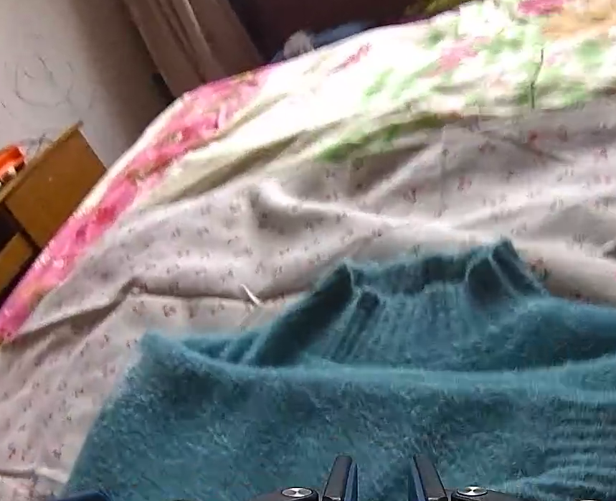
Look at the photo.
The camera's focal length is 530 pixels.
[request] Is point <254, 342> at less than 84 centimeters from the camera? Answer yes or no.
[reply] yes
[request] Is point <537, 369> at less than 40 centimeters from the camera? Answer yes or no.
[reply] yes
[request] Is point <122, 453> at less than 17 centimeters from the camera? Answer yes or no.
[reply] no
